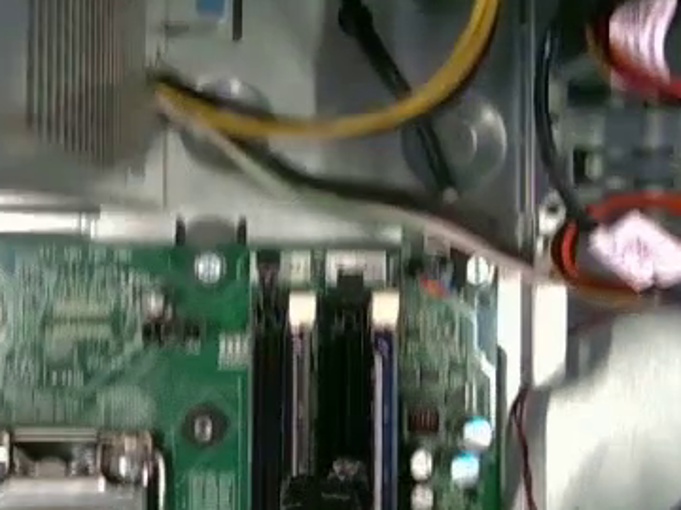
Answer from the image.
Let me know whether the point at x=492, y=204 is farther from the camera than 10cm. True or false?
True
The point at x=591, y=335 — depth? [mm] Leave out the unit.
230
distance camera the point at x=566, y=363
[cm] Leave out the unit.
22.9
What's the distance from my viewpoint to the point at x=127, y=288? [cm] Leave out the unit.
20.0
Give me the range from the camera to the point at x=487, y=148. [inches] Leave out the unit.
8.7
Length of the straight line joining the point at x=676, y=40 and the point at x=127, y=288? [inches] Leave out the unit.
5.6
